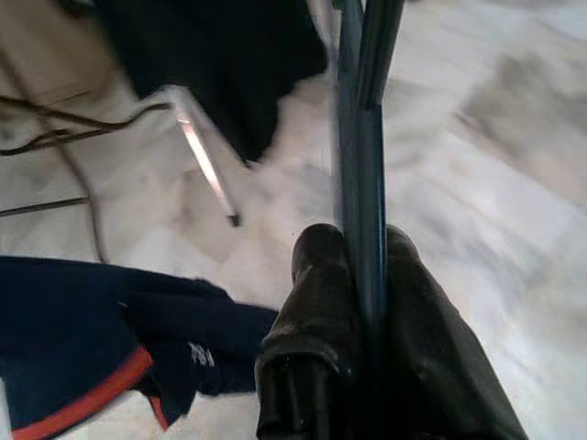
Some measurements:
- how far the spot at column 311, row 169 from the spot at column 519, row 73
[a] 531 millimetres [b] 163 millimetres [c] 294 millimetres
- a
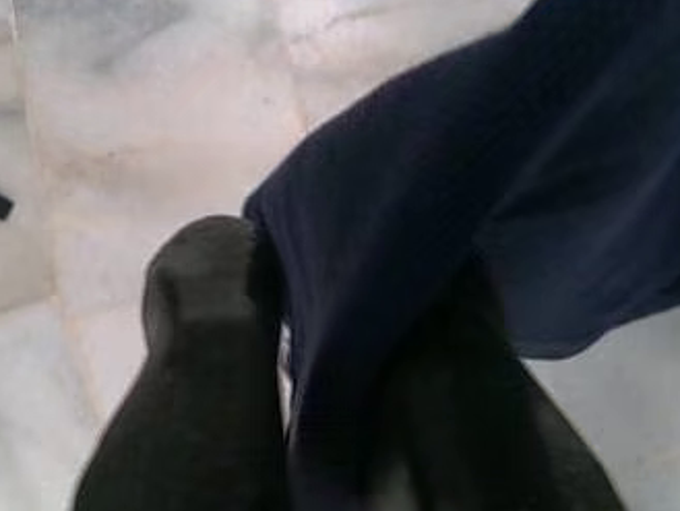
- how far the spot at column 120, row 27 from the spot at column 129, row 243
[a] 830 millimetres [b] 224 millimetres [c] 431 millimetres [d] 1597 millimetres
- b
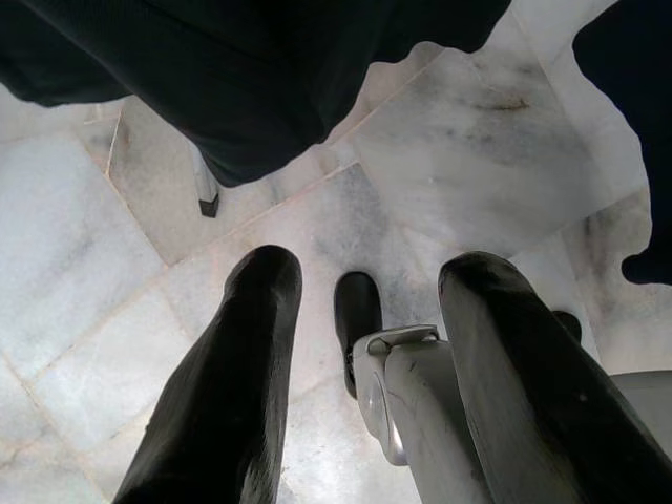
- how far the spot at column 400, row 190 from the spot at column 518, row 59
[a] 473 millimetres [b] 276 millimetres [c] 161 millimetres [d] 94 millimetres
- b
